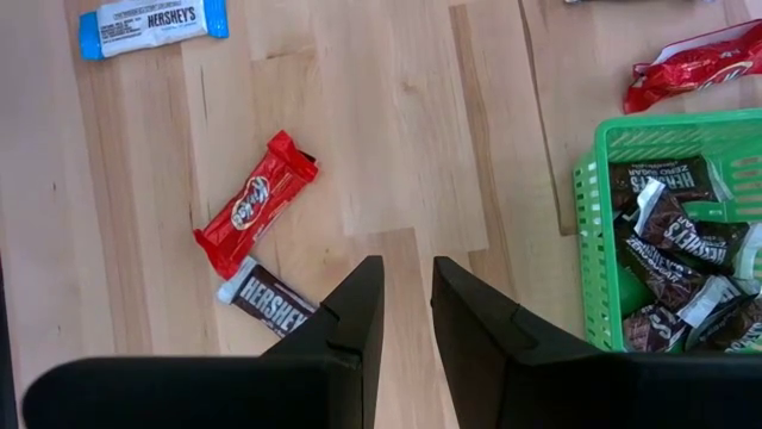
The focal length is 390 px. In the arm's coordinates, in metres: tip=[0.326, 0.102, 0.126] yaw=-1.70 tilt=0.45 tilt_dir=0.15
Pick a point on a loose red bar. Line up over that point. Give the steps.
Loose red bar: pixel (256, 203)
Spot straight below the gripper: (425, 257)
Gap right in the image ≈ -0.101 m
Gap up in the image ≈ 0.031 m
Image right, in the arm's axes = (cos(yaw), sin(yaw)) = (cos(-1.70), sin(-1.70)) = (-0.129, -0.992)
Image up, in the arm's axes = (-sin(yaw), cos(yaw)) = (0.992, -0.129)
Move = gap right × image right + gap up × image up = -0.101 × (-0.129, -0.992) + 0.031 × (0.992, -0.129) = (0.044, 0.096) m
Goal = tip + move = (0.326, 0.102) + (0.044, 0.096) = (0.370, 0.198) m
Distance to move = √(0.044² + 0.096²) = 0.106 m
Lined up before moving (within 0.02 m)? 0.106 ≥ 0.02, so no
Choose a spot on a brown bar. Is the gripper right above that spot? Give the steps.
Brown bar: pixel (268, 303)
Spot straight below the gripper: (425, 257)
Gap right in the image ≈ -0.094 m
Gap up in the image ≈ -0.028 m
Image right, in the arm's axes = (cos(yaw), sin(yaw)) = (cos(-1.70), sin(-1.70)) = (-0.129, -0.992)
Image up, in the arm's axes = (-sin(yaw), cos(yaw)) = (0.992, -0.129)
Move = gap right × image right + gap up × image up = -0.094 × (-0.129, -0.992) + (-0.028) × (0.992, -0.129) = (-0.016, 0.097) m
Goal = tip + move = (0.326, 0.102) + (-0.016, 0.097) = (0.310, 0.199) m
Distance to move = √((-0.016)² + 0.097²) = 0.098 m
Lined up (within 0.02 m)? 0.098 ≥ 0.02, so no
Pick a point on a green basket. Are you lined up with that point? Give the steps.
Green basket: pixel (589, 215)
Spot straight below the gripper: (425, 257)
Gap right in the image ≈ 0.089 m
Gap up in the image ≈ 0.024 m
Image right, in the arm's axes = (cos(yaw), sin(yaw)) = (cos(-1.70), sin(-1.70)) = (-0.129, -0.992)
Image up, in the arm's axes = (-sin(yaw), cos(yaw)) = (0.992, -0.129)
Move = gap right × image right + gap up × image up = 0.089 × (-0.129, -0.992) + 0.024 × (0.992, -0.129) = (0.012, -0.091) m
Goal = tip + move = (0.326, 0.102) + (0.012, -0.091) = (0.338, 0.011) m
Distance to move = √(0.012² + (-0.091)²) = 0.092 m
Lined up (within 0.02 m)? 0.092 ≥ 0.02, so no
